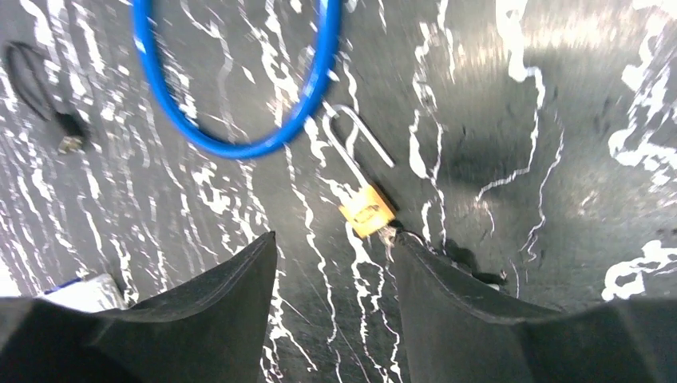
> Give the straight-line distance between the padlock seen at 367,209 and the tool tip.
My estimate: 3.0 inches.
